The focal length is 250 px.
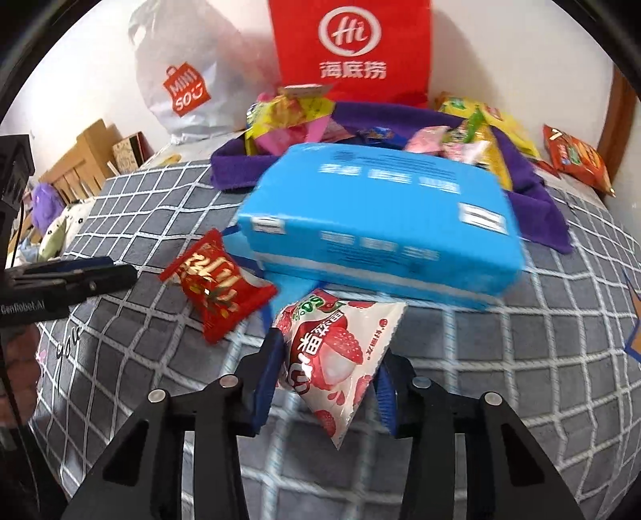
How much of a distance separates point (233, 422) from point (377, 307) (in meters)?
0.070

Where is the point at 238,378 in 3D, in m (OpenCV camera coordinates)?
(-0.030, 0.036, 0.075)

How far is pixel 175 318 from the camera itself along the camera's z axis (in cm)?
14.8

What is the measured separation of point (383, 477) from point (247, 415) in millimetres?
78

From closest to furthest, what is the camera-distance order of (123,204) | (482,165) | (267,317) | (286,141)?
1. (267,317)
2. (482,165)
3. (286,141)
4. (123,204)

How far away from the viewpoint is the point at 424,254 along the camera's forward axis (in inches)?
4.23

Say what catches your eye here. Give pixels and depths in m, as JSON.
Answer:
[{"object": "strawberry packet", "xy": [341, 352], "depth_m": 0.093}]

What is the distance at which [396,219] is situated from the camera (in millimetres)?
110

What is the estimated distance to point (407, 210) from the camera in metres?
0.111

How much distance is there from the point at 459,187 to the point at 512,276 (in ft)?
0.184

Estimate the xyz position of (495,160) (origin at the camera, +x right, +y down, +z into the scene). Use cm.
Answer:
(16.0, -10.6, 17.3)

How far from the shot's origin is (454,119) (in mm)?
266

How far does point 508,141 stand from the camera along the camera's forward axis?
0.231 metres

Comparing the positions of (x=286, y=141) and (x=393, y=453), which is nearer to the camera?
(x=393, y=453)

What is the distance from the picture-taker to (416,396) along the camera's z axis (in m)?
0.070

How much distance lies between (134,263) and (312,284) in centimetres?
18.0

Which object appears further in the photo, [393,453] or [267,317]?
[267,317]

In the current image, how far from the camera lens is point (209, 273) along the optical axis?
14.1 centimetres
